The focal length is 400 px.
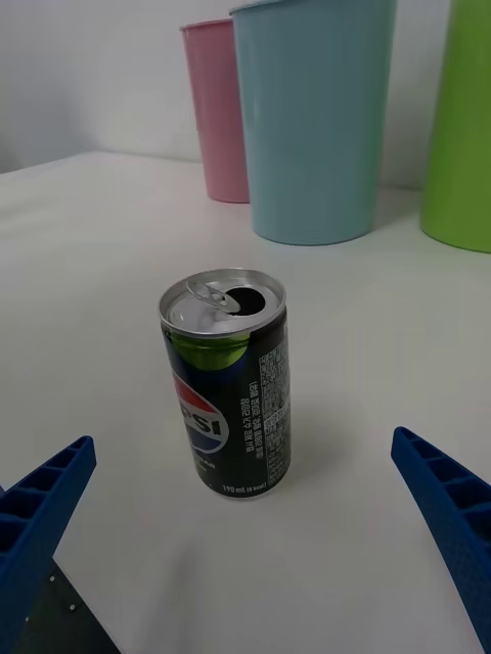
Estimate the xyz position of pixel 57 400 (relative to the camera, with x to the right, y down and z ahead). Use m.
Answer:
(-0.125, 0.048, 0.273)

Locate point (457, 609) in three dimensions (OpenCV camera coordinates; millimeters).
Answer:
(83, 108, 153)

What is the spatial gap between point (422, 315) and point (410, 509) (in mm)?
175

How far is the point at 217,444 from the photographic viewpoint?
177 mm

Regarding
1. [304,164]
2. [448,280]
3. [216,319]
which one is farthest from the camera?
[304,164]

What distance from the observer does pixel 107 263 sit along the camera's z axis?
45.6 centimetres

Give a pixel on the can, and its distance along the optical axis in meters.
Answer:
[226, 383], 0.155 meters

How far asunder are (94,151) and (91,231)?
640 mm

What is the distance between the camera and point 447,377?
0.847 feet

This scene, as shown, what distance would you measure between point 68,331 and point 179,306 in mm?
219

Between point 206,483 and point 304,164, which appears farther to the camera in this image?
point 304,164

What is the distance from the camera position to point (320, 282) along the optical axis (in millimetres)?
377

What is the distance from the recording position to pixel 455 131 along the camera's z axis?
0.371m

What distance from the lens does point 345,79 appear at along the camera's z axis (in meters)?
0.355

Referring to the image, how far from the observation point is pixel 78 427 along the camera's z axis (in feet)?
0.817

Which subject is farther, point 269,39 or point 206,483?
point 269,39

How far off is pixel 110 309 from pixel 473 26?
0.387 metres

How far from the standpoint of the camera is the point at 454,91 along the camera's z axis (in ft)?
1.182
